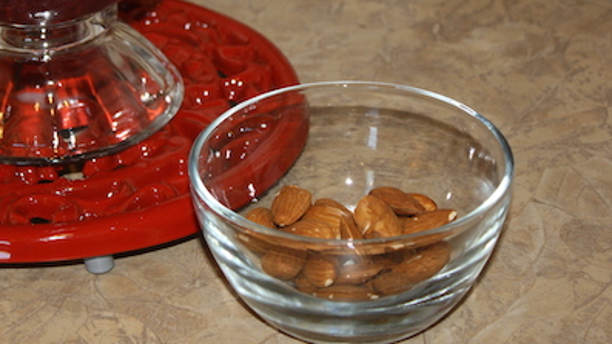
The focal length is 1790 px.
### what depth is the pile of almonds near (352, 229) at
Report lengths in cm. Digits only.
59.4

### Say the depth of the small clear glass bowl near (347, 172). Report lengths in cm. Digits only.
65.3

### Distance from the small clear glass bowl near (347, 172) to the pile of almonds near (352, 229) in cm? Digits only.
6.1

